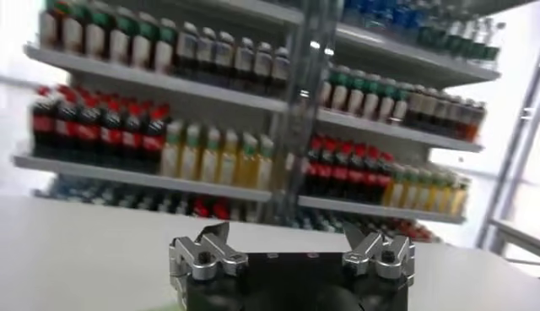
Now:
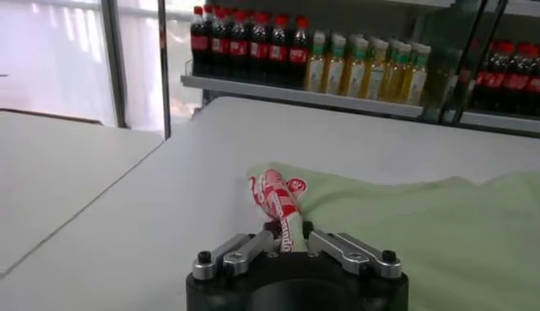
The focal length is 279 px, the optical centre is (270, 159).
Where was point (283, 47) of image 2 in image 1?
[136, 134]
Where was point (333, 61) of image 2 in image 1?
[187, 150]
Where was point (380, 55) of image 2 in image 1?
[231, 147]
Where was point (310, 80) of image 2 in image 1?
[165, 166]
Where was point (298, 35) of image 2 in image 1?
[152, 124]
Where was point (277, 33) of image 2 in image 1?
[130, 120]
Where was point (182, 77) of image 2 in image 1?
[16, 157]
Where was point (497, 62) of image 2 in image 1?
[324, 157]
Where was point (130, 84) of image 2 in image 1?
out of view
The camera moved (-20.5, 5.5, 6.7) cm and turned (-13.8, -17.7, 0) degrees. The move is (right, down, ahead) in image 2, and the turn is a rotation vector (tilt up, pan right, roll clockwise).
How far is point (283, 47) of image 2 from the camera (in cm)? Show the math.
Same point in image 1: (136, 134)
Lens distortion: small
Without the rotation = (136, 134) rotated by (13.8, 17.7, 0) degrees = (227, 69)
Shift in x = 227 − 283 = -56 px
Pixels from centre = 227 − 270 = -43 px
Depth = (focal length × move right − pixels from centre × move ahead) ÷ shift = (279 × (-20.5) − (-43) × 6.7) ÷ (-56) = (-5719.5 − (-288.1)) ÷ (-56) = -5431.4 ÷ (-56) = 97.0 cm
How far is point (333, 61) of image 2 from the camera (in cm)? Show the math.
Same point in image 1: (187, 150)
Lens distortion: small
Without the rotation = (187, 150) rotated by (13.8, 17.7, 0) degrees = (275, 82)
Shift in x = 275 − 333 = -58 px
Pixels from centre = 275 − 270 = 5 px
Depth = (focal length × move right − pixels from centre × move ahead) ÷ shift = (279 × (-20.5) − 5 × 6.7) ÷ (-58) = (-5719.5 − 33.5) ÷ (-58) = -5753 ÷ (-58) = 99.2 cm
